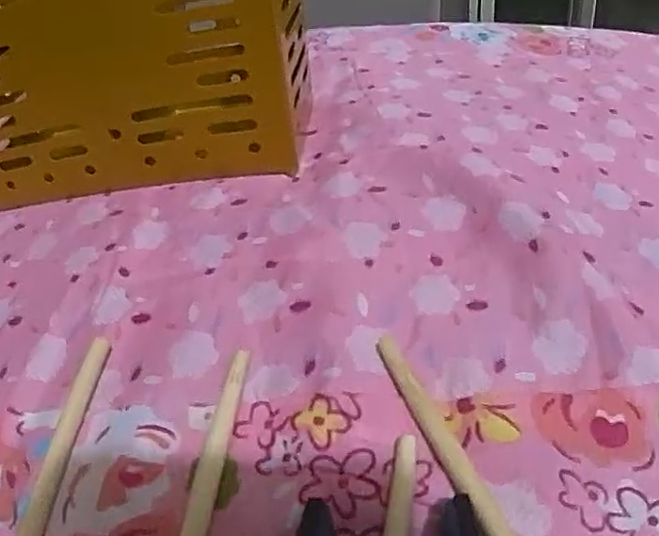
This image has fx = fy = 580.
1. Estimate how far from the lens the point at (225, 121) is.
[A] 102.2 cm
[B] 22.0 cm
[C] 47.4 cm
B
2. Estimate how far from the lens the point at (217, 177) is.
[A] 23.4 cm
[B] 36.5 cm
A
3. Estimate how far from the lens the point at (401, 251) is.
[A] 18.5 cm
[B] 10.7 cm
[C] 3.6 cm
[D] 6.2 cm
A
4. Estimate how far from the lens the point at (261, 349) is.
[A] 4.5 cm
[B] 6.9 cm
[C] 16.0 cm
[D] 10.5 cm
C
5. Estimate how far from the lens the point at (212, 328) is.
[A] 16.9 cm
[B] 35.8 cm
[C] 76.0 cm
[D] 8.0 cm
A
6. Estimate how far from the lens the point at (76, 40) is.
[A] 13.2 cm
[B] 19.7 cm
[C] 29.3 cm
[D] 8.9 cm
B
